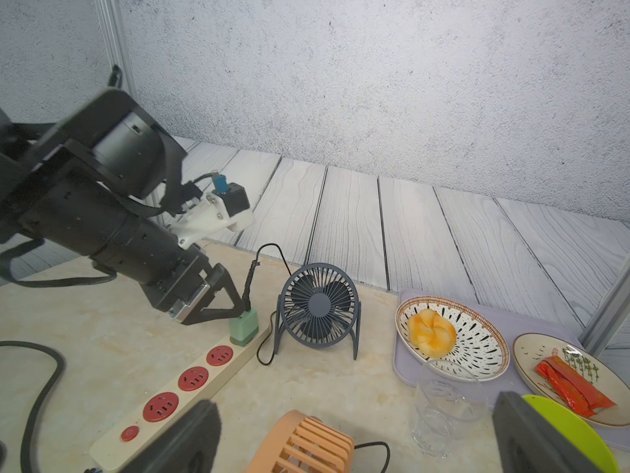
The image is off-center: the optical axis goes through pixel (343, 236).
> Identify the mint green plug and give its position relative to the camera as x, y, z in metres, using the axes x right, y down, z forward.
(-0.150, 0.103, 0.396)
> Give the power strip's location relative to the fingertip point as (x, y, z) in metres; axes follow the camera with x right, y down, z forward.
(-0.245, 0.145, 0.227)
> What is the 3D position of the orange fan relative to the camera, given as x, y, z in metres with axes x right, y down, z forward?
(-0.033, 0.140, 0.206)
